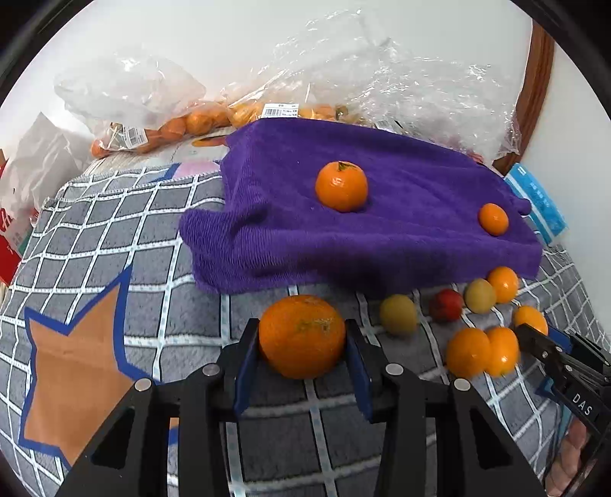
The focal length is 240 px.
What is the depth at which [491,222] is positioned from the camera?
20.0 cm

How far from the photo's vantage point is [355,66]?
267 millimetres

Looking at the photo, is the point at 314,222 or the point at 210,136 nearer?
the point at 314,222

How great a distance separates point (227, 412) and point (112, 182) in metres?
0.281

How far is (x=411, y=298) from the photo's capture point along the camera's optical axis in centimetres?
15.0

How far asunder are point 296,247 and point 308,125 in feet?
0.682

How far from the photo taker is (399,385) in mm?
64

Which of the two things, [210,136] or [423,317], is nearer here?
[423,317]

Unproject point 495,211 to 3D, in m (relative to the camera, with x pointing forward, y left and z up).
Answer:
(0.197, -0.223, 0.062)

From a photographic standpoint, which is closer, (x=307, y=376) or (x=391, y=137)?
(x=307, y=376)

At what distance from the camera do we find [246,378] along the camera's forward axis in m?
0.076

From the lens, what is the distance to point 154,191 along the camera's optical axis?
19.4 cm

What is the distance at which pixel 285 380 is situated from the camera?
11.0cm

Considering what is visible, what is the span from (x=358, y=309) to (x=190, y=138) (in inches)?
12.40

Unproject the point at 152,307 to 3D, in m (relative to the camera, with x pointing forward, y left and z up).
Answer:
(0.124, 0.093, -0.026)

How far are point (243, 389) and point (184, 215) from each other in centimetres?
8.9

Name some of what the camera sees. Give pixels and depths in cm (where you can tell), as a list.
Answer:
- large orange (302, 335): 9.4 cm
- purple towel (401, 229)

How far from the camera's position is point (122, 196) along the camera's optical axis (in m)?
0.188
